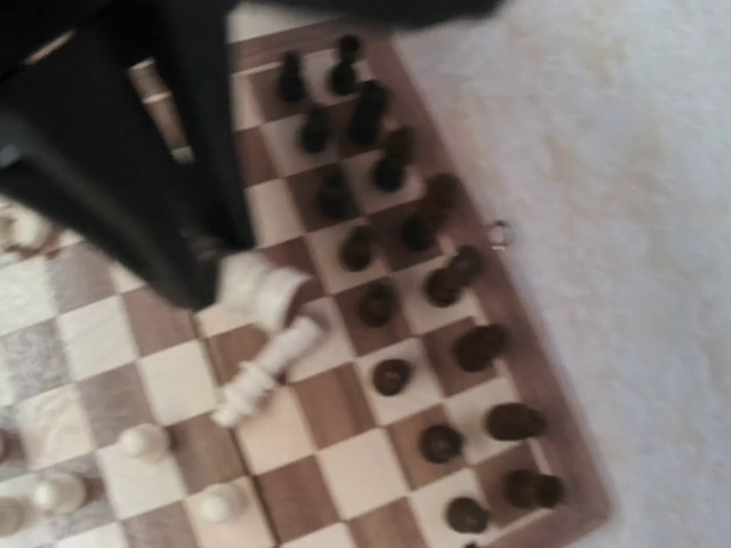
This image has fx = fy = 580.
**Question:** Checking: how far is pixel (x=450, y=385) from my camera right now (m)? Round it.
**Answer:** 0.25

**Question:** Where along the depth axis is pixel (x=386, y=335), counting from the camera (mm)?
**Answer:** 256

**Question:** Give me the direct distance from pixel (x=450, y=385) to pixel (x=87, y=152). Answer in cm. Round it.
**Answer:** 19

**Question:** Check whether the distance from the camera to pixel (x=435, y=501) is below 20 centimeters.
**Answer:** No.

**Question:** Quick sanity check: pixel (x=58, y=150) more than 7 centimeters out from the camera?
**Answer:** Yes.

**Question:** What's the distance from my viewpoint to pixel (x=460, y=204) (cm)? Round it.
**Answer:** 28

